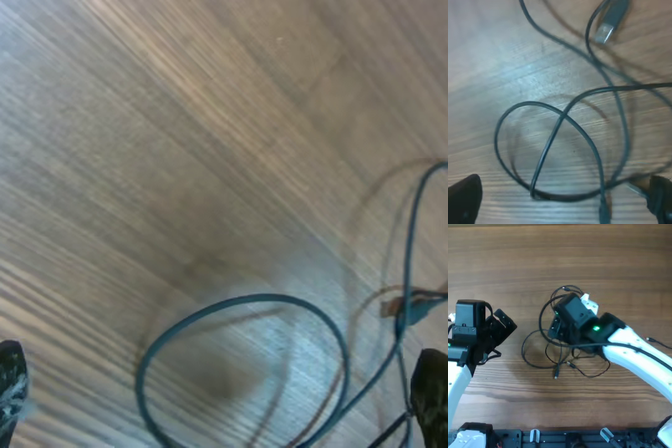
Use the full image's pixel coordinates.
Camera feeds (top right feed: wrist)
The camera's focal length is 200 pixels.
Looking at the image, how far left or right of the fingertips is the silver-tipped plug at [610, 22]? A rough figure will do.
The lateral move that lines the hand up with the silver-tipped plug at [610, 22] is 38 mm to the right.

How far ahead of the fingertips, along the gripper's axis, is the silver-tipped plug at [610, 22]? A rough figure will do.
To be level with the silver-tipped plug at [610, 22], the gripper must still advance 130 mm.

